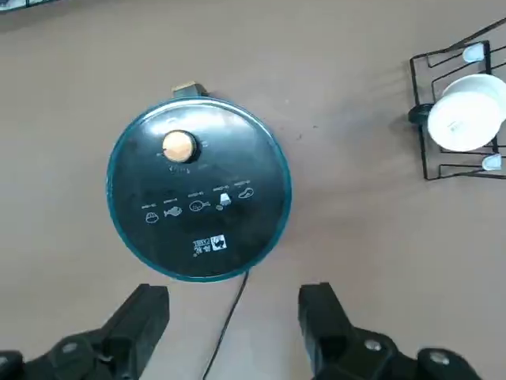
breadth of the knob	3 cm.
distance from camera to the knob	31 cm.
